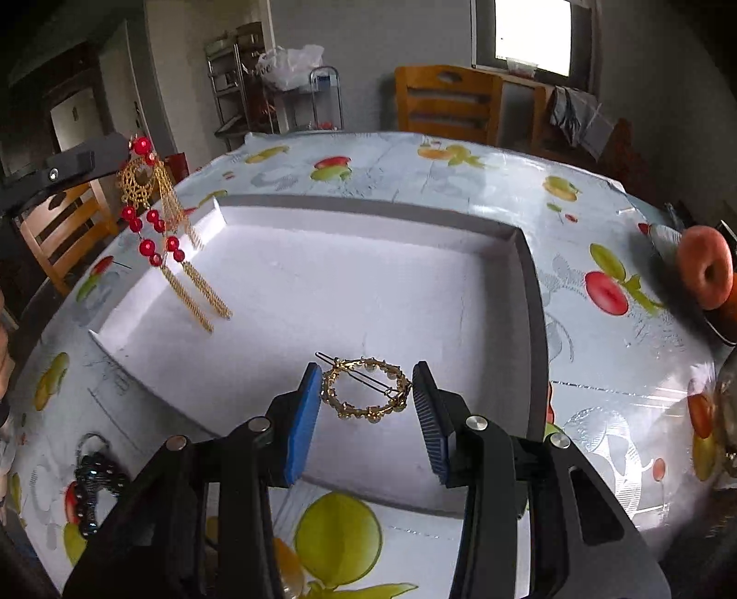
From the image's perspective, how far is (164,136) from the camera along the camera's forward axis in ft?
5.127

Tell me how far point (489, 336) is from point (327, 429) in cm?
11.2

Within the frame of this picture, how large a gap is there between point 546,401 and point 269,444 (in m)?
0.112

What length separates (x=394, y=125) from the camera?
3.573 ft

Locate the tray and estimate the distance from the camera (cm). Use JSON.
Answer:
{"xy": [537, 300], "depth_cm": 14.3}

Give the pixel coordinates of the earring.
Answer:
(161, 231)

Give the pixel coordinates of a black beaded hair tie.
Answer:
(95, 489)

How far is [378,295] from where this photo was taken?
197 mm

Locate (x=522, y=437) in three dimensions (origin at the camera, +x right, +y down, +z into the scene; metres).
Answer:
(0.072, 0.062, 0.105)

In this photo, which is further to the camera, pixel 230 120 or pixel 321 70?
pixel 230 120

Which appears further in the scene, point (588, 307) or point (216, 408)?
point (588, 307)

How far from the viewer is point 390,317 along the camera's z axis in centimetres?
18.3

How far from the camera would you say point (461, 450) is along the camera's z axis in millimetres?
70

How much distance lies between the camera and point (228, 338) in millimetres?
179

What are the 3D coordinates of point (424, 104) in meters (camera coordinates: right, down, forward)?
(0.233, -0.776, 0.899)

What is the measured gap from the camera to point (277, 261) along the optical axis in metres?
0.230

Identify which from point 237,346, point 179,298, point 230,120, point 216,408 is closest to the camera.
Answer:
point 216,408

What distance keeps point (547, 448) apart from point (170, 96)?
8.477 feet

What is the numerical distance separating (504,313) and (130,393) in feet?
0.916

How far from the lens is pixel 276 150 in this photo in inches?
18.04
